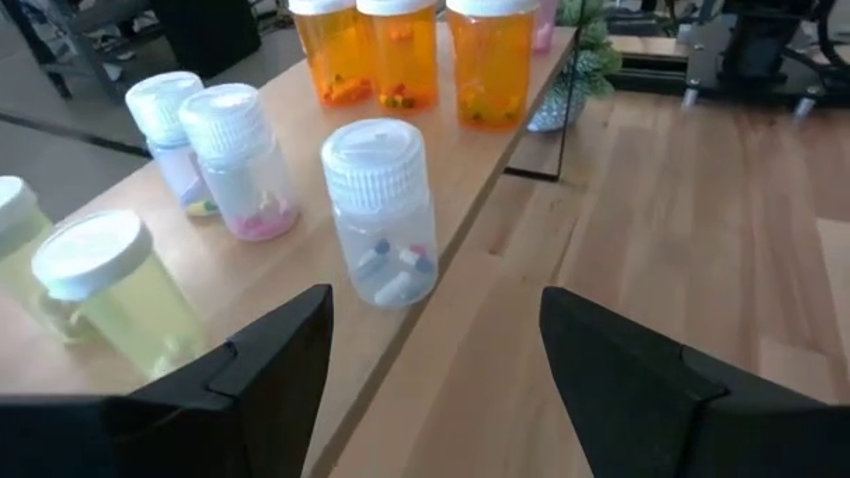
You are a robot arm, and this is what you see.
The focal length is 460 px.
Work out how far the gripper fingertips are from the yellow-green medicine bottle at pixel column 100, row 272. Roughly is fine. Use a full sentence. The distance from the fingertips to the yellow-green medicine bottle at pixel column 100, row 272 is 9 cm.
